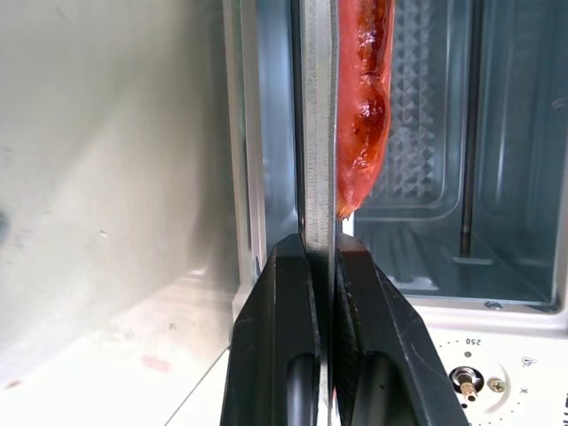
Find the real distance, not the image one, between the surface at (159, 213) and the surface at (421, 235). Give it in inches.
10.1
Distance, the sausage located at (363, 106) to the surface at (384, 106) in inches?
0.3
distance camera the surface at (298, 296)
Give it in inches.
2.6
how far the surface at (182, 374) from the surface at (298, 296)
Give it in inches.
7.6
What's the distance to the sausage located at (363, 106) from the camera position in inches?
3.6
